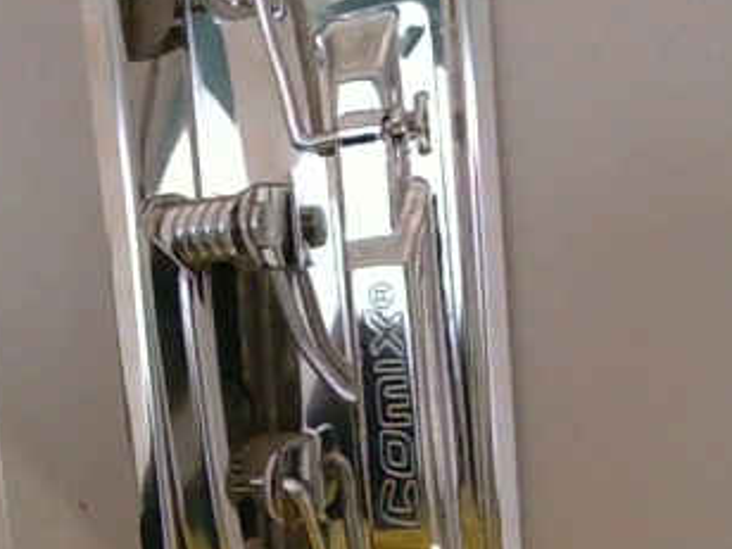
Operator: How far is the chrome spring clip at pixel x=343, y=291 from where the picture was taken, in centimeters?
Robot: 8.3 cm
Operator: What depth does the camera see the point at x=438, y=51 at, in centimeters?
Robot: 8.2 cm
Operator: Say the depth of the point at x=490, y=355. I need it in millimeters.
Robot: 82 mm
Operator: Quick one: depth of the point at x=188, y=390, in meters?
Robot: 0.082 m
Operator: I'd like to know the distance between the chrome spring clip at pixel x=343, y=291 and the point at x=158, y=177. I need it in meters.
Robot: 0.020 m
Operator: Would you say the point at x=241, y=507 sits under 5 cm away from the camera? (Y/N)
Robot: N
